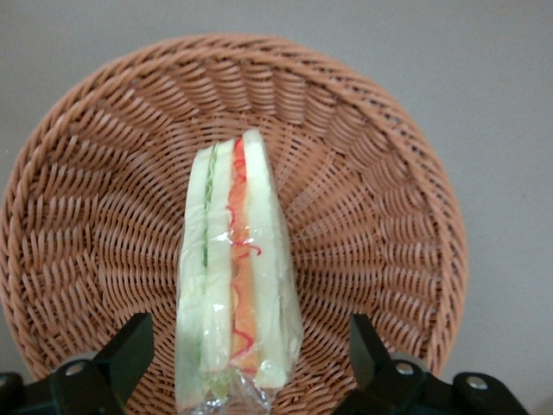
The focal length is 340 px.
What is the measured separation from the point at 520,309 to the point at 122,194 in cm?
32.2

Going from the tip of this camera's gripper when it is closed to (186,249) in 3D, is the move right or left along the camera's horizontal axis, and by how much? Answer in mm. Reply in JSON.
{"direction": "left", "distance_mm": 35}

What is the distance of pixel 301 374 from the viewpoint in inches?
10.23

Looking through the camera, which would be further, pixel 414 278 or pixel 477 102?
pixel 477 102

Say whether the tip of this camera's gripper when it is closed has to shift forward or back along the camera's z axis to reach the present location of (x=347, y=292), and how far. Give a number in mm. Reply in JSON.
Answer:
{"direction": "forward", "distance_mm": 84}

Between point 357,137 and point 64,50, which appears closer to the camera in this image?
point 357,137

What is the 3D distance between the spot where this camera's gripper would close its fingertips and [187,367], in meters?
0.04

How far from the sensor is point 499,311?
0.872ft

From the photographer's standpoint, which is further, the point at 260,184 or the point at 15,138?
the point at 15,138

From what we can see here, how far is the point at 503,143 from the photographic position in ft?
0.81

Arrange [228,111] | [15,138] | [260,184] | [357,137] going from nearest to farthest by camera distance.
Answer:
[260,184]
[357,137]
[228,111]
[15,138]

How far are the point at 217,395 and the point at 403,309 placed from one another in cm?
14.5

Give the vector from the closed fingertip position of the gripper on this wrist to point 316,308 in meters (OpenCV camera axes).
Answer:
(0.041, 0.020, 0.088)

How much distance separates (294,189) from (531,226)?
0.19 meters

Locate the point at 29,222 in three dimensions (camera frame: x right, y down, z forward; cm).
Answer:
(-16.0, 0.7, 21.4)

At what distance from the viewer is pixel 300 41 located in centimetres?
23.9

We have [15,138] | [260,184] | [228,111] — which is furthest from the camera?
[15,138]

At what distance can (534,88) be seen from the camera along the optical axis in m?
0.24

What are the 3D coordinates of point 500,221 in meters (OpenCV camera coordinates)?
(0.170, 0.007, 0.255)

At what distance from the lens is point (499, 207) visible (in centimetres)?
25.3

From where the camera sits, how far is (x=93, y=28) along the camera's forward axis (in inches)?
9.47

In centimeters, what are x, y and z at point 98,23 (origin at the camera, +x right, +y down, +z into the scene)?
(-13.0, -13.6, 24.0)

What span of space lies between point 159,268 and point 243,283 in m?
0.12

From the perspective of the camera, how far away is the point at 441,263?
201mm

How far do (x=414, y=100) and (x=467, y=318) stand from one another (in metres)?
0.18

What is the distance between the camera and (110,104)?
0.20m

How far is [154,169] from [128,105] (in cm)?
4.9
